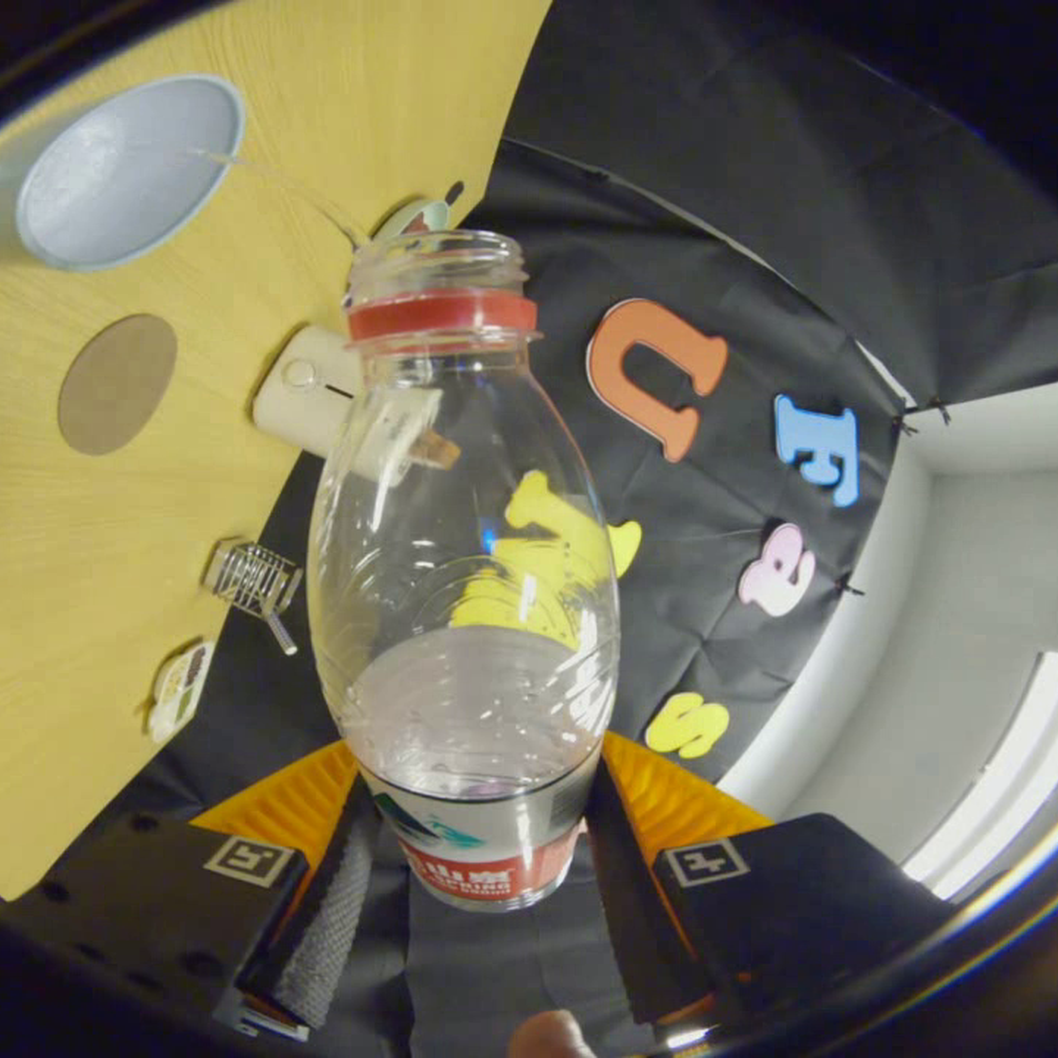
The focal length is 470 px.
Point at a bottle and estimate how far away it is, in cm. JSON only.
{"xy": [459, 570], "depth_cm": 8.2}
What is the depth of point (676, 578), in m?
0.776
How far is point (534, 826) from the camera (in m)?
0.095
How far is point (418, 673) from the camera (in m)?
0.085
